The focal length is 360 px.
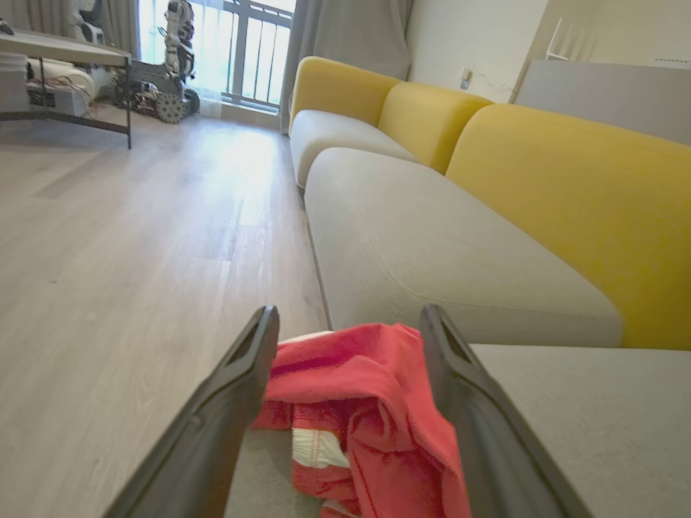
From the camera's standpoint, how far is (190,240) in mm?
1244

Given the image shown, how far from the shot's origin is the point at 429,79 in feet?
8.659

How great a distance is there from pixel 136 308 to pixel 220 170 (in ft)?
4.043

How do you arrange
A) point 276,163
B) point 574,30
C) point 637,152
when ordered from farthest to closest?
point 276,163 → point 574,30 → point 637,152

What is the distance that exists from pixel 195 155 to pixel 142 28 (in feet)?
5.220

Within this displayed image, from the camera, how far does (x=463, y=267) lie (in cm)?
67.0

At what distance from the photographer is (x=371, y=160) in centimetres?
131.2

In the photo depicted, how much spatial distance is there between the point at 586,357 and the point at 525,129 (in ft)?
3.034

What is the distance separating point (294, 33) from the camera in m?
3.064

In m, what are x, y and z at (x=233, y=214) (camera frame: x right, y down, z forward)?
(-0.474, -0.187, 1.504)

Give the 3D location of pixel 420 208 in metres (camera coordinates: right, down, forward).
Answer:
(0.194, -0.130, 0.921)

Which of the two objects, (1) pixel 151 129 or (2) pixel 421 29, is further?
(2) pixel 421 29

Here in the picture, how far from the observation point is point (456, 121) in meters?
1.600

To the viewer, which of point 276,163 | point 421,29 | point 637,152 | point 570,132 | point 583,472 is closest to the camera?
point 583,472

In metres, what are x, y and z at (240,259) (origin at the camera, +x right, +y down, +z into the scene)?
(-0.360, 0.001, 1.211)

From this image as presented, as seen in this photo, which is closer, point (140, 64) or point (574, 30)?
point (574, 30)

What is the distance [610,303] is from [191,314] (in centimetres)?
97.2

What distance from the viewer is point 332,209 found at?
1.014 metres

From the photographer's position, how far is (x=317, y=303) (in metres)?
1.078

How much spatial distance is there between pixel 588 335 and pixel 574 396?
13.02 inches

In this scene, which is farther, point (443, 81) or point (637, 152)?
point (443, 81)

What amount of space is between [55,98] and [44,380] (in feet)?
7.208

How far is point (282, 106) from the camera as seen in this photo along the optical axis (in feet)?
10.737
